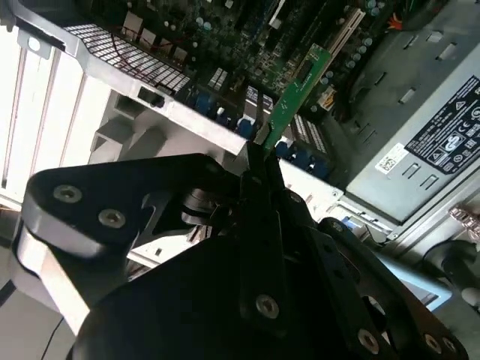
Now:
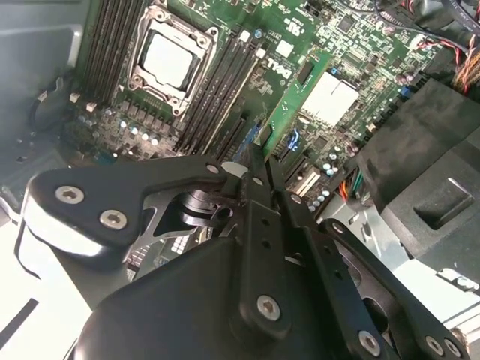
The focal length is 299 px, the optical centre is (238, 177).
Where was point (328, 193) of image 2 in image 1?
[371, 41]
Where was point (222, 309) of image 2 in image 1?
on the gripper
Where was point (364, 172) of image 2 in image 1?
out of view
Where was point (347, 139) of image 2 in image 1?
out of view
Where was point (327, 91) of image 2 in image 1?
out of view
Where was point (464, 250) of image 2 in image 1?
out of view
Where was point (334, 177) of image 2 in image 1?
[379, 16]
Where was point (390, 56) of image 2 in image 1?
out of view
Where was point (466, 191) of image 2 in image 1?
out of view
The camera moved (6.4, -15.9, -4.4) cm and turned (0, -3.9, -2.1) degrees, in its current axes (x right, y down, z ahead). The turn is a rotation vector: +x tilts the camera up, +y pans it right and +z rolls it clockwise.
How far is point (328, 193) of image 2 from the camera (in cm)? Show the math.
Match in image 1: (371, 41)
Lens distortion: small
Corrected for the turn = (371, 41) rotated by (0, 3.9, 2.1) degrees = (401, 42)
Parallax in y = 42 - 193 = -151 px
Pixels from centre = 42 - 177 = -135 px
Depth = (focal length * move down - pixels from centre * move ahead) / parallax = (299 * (-15.9) - (-135) * (-4.4)) / (-151) = (-4754.1 - 594) / (-151) = -5348.1 / (-151) = 35.4 cm
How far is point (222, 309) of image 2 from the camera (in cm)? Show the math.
Match in image 1: it moves with the camera, so can't triangulate
Depth by eye ≈ 6.9 cm
